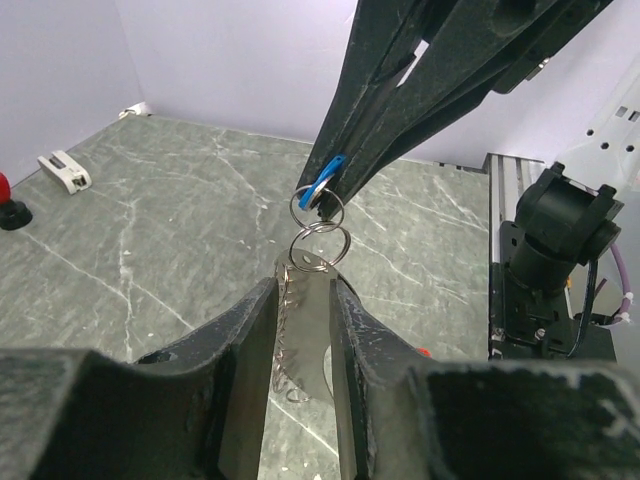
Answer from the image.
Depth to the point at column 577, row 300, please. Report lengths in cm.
45.3 centimetres

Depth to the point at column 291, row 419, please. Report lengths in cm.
35.4 centimetres

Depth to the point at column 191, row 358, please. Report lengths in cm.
7.6 centimetres

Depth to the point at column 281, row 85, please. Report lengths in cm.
72.0 centimetres

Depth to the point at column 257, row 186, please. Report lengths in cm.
61.4 centimetres

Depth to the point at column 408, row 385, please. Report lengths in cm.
3.4 centimetres

